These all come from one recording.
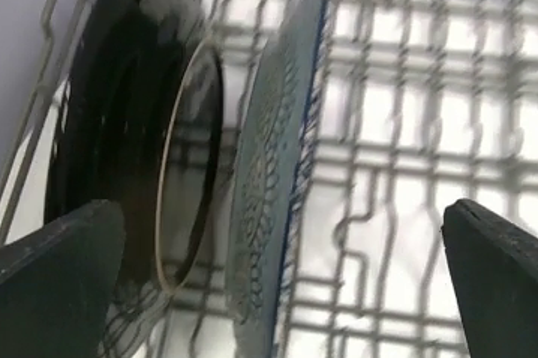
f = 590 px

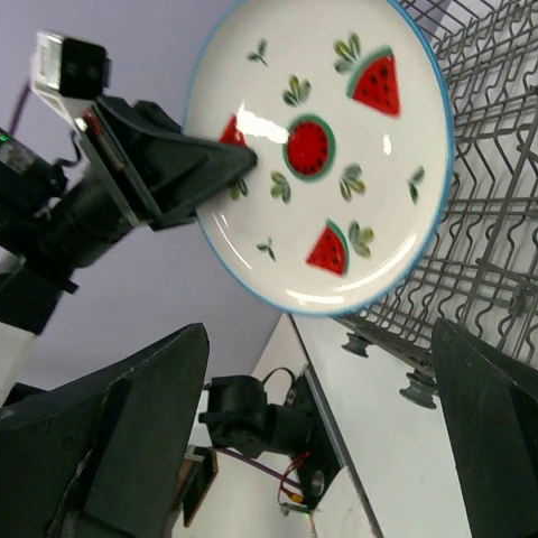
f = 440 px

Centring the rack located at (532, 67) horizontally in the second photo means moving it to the left.
